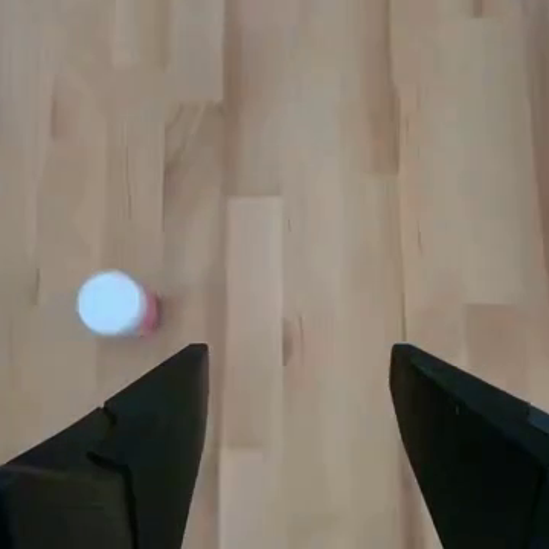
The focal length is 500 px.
[request] How wide should I open the fingers to get around the white cap?
[reply] 4.0 centimeters.
[request] Depth estimate for the white cap, please.
[reply] 29.4 centimeters.
